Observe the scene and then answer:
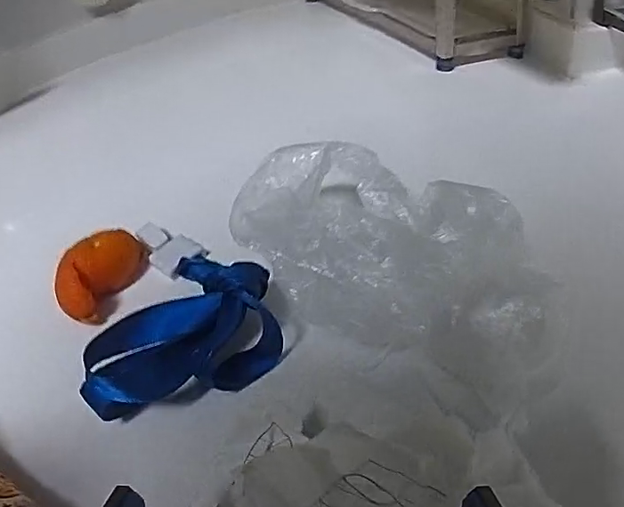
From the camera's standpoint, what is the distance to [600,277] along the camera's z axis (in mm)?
218

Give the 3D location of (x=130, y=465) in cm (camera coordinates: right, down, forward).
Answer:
(-6.3, 7.1, 17.1)

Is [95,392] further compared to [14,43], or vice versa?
[14,43]

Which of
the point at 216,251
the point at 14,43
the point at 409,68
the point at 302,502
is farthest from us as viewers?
the point at 14,43

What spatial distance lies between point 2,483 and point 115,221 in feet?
0.502

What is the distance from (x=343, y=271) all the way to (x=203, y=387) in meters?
0.066

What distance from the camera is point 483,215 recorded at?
18.6 centimetres

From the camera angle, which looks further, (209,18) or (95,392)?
(209,18)

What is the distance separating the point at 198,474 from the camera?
6.59 inches

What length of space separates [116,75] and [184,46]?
64mm

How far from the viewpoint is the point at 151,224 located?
0.265 metres

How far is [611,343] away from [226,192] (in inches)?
7.64

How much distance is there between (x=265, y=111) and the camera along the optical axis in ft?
1.113

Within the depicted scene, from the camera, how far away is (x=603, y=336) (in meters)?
0.195

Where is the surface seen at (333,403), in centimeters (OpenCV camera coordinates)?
(0.7, 5.1, 18.2)

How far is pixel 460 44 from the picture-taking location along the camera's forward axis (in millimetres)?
359

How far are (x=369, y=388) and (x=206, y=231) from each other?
0.381 ft

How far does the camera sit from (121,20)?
454 mm

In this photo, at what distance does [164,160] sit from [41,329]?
0.128 metres

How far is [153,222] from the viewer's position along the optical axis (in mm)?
267

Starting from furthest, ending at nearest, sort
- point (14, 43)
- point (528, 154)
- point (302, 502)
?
1. point (14, 43)
2. point (528, 154)
3. point (302, 502)

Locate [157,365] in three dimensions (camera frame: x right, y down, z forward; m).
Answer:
(-0.052, 0.037, 0.177)

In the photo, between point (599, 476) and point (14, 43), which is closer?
point (599, 476)
